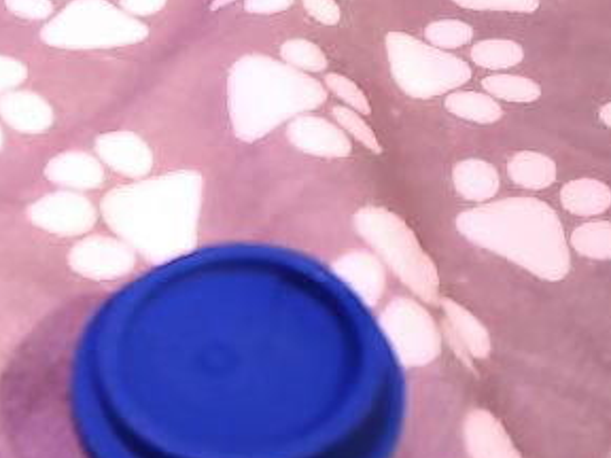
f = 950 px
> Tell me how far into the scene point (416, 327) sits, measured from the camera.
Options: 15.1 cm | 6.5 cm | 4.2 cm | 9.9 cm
15.1 cm
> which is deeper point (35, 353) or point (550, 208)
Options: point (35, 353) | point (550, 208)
point (550, 208)
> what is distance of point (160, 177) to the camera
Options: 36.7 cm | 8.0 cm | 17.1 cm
17.1 cm
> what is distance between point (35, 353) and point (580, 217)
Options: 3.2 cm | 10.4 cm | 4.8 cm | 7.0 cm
10.4 cm
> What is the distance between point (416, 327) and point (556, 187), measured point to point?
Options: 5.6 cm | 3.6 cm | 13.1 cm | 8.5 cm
5.6 cm
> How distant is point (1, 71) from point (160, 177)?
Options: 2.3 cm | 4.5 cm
4.5 cm
